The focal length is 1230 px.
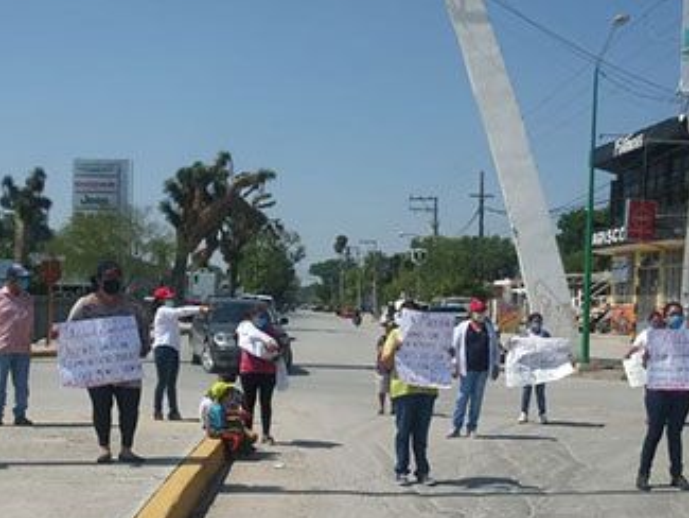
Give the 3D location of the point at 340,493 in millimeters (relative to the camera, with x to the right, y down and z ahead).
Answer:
(-37, 2059, 10798)

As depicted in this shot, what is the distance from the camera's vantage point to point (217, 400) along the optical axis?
41.3ft

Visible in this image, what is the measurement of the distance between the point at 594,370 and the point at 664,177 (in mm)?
27283

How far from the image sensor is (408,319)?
11.9 m

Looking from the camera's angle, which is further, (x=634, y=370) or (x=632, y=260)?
(x=632, y=260)

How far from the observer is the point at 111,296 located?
11.3 m

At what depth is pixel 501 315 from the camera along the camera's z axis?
6855 centimetres

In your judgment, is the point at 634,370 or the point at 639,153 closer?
the point at 634,370

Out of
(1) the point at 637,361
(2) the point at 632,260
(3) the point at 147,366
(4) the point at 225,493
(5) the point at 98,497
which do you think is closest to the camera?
(5) the point at 98,497

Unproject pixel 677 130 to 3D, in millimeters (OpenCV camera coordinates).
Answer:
(14083, -5423, 51985)

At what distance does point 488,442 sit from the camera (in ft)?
49.7

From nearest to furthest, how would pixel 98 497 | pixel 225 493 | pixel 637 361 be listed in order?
1. pixel 98 497
2. pixel 225 493
3. pixel 637 361

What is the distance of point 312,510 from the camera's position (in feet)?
32.7

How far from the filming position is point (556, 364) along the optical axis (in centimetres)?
1768

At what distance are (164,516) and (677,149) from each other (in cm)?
4983

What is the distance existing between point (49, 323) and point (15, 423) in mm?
24599

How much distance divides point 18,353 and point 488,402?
34.3ft

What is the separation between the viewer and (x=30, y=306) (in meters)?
13.9

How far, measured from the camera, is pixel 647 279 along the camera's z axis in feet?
183

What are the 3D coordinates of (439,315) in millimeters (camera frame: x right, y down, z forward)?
(966, 570, 12451)

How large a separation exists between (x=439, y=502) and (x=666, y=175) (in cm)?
4914

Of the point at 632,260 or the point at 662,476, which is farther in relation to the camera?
the point at 632,260

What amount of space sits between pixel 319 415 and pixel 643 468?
7.47m
